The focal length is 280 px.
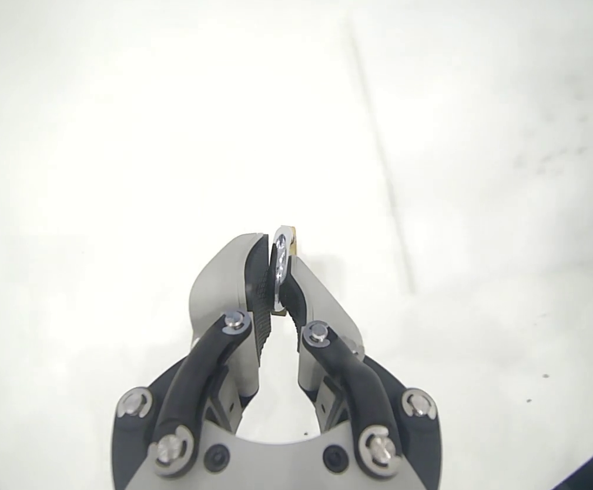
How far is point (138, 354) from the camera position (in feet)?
0.593

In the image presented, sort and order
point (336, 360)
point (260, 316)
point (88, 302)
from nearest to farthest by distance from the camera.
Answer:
point (336, 360), point (260, 316), point (88, 302)

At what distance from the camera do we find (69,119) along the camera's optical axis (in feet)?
0.616

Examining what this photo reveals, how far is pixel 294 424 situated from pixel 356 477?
150 mm

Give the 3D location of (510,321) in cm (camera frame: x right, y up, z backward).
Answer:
(14.9, -5.3, -19.4)

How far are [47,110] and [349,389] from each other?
0.261 m

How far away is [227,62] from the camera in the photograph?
195mm

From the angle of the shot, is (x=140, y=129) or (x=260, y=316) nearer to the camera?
(x=260, y=316)

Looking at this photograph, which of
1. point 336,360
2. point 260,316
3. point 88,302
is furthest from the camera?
point 88,302

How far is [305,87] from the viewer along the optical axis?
7.72 inches

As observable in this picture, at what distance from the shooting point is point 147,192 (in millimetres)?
187

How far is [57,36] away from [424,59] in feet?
0.864

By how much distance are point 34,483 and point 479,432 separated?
332 mm

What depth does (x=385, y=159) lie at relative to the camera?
195mm

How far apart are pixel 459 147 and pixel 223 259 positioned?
0.180 m

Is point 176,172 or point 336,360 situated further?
point 176,172

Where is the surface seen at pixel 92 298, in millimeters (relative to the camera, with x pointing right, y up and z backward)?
(-141, -37, -181)

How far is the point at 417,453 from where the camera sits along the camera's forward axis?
0.061 metres

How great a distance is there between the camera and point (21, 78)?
0.188 m

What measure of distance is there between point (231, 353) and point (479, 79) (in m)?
0.241

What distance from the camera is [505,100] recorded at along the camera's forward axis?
20.1cm

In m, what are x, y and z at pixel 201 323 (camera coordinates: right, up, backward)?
(-0.033, -0.027, -0.094)

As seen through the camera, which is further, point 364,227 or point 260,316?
point 364,227
